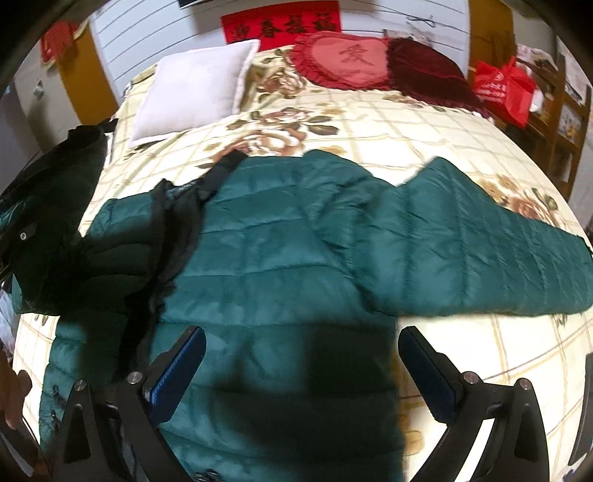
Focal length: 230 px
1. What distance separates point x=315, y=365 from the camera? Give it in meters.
That's 0.146 m.
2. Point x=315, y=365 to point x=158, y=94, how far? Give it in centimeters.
They're about 84.5 cm apart.
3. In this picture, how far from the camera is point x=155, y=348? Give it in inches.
6.4 in, roughly.
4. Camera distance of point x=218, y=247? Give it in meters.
It's roughly 0.221 m from the lens.
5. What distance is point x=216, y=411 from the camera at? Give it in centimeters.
Maybe 13.1 cm.
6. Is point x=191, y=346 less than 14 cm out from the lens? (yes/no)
Yes
